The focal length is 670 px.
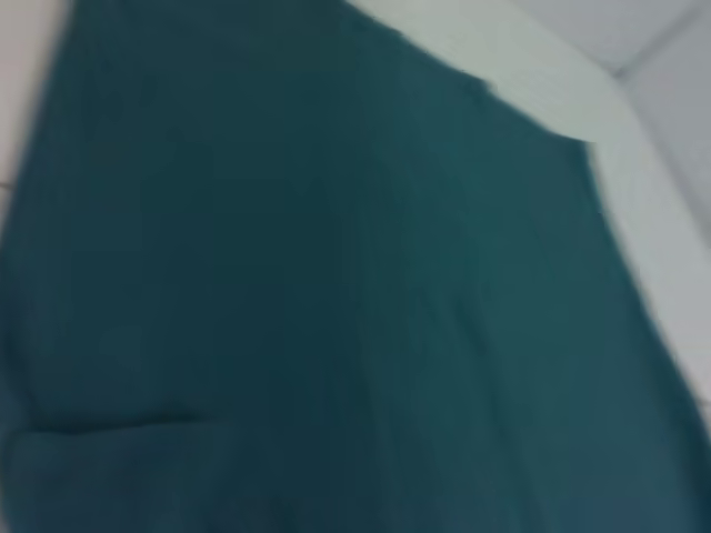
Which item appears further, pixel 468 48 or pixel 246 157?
pixel 468 48

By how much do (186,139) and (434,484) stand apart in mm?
205

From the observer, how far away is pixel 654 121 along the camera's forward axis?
938mm

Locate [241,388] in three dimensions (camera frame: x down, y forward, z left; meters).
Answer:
(0.046, 0.270, 0.042)

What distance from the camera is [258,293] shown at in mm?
310

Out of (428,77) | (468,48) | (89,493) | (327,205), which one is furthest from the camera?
(468,48)

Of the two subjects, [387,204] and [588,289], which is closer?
[387,204]

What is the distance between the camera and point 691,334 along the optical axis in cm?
62.9

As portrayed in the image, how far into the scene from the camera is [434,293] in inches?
15.66

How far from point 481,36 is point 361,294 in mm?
464

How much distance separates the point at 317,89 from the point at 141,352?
24.7 centimetres

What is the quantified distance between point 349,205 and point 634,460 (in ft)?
0.802

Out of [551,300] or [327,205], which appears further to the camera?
[551,300]

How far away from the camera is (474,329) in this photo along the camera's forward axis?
402mm

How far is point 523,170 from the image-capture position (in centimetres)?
57.9

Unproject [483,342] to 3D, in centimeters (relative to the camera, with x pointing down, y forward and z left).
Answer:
(4.2, 40.1, -8.0)

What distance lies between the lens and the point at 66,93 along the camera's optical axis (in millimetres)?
303

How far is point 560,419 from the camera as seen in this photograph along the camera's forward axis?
0.407 m

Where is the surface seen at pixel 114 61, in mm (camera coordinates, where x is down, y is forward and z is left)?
(-103, 335, 114)

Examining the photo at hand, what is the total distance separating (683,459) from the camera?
473mm

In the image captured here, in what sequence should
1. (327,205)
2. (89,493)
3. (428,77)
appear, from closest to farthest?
(89,493), (327,205), (428,77)

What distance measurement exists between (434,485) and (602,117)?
65.6 centimetres

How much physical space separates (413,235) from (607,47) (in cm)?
67.8
